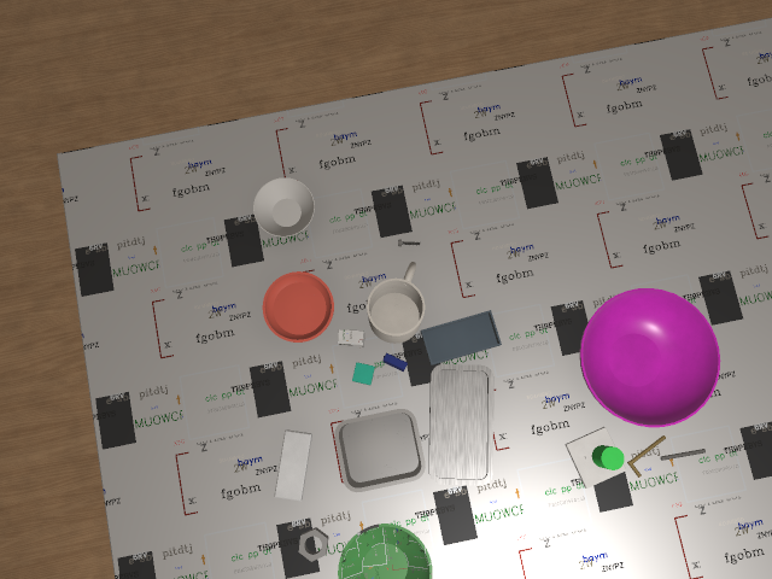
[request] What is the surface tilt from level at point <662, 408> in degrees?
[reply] 50
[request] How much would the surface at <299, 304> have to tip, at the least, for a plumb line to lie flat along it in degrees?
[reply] 90
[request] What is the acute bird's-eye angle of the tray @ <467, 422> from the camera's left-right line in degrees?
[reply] 88
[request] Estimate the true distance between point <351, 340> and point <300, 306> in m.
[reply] 0.109
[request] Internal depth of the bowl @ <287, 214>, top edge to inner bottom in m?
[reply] 0.032
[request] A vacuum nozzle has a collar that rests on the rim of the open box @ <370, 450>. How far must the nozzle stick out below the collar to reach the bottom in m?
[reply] 0.086
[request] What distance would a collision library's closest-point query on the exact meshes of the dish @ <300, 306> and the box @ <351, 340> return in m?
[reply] 0.019
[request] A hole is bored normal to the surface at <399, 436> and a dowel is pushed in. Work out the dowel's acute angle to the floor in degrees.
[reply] 90
